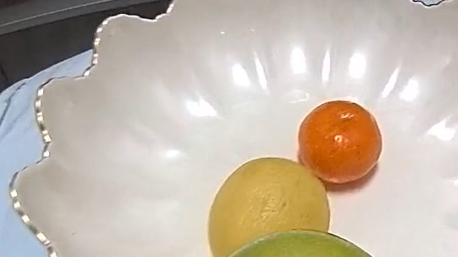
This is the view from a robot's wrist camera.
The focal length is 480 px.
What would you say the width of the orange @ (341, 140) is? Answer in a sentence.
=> From the image, the width of the orange @ (341, 140) is estimated at 4.4 cm.
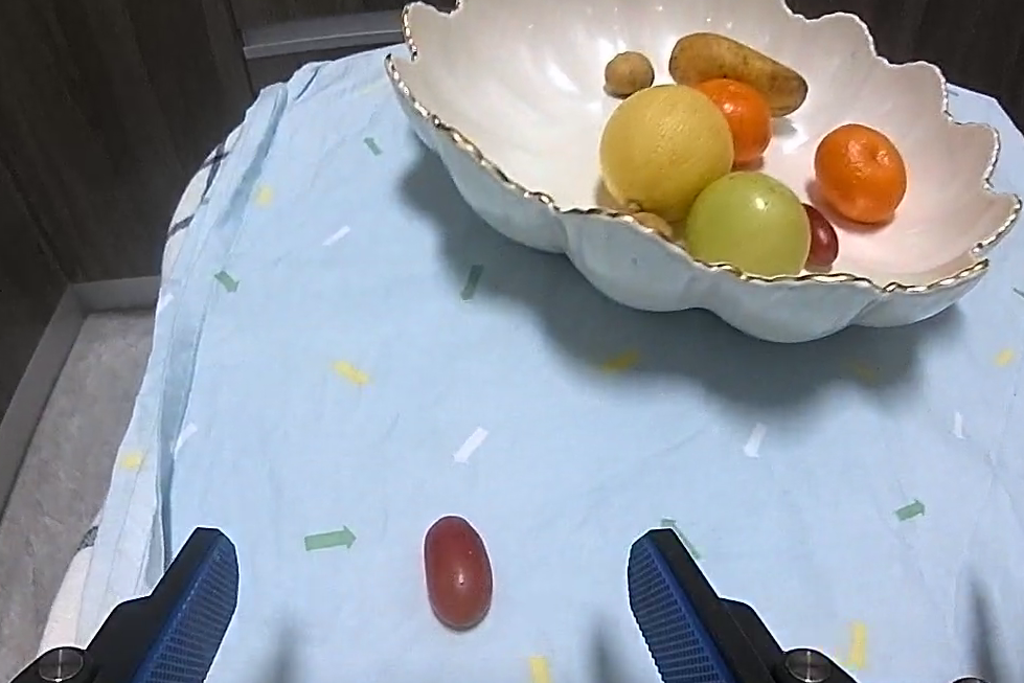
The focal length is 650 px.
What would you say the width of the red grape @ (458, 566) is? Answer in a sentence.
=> From the image, the width of the red grape @ (458, 566) is estimated at 1.7 cm.
